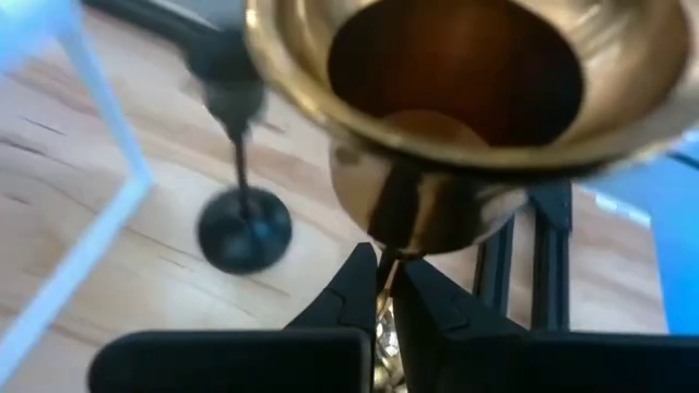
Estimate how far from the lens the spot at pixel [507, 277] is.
Approx. 29.9 centimeters
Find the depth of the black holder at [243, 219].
Approx. 25.8 centimeters
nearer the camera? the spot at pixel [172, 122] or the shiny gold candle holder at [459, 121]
The shiny gold candle holder at [459, 121]
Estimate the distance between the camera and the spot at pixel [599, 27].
Approx. 7.0 centimeters
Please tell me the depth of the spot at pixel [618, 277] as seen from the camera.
Approx. 32.0 centimeters
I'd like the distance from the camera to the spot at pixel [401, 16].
Approx. 7.8 centimeters
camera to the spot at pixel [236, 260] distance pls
Approx. 25.4 centimeters
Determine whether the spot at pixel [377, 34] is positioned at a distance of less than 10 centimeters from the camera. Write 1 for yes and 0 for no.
1
